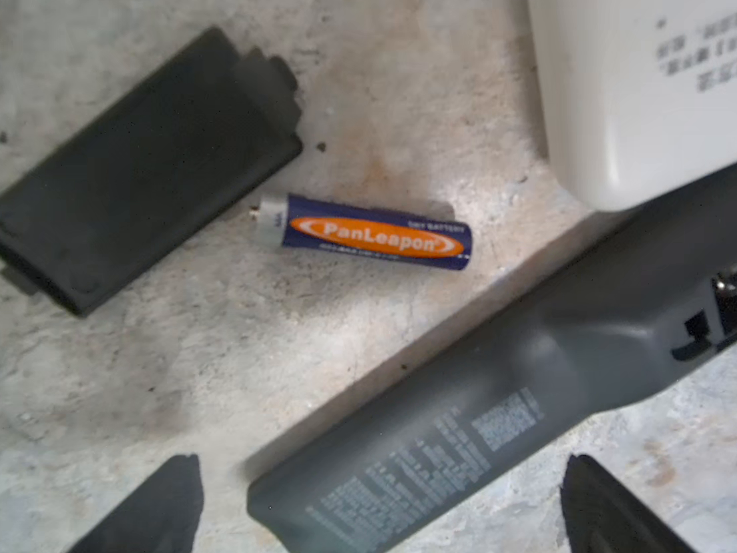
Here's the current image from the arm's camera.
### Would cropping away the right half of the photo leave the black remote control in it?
No.

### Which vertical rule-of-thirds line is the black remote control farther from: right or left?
Left.

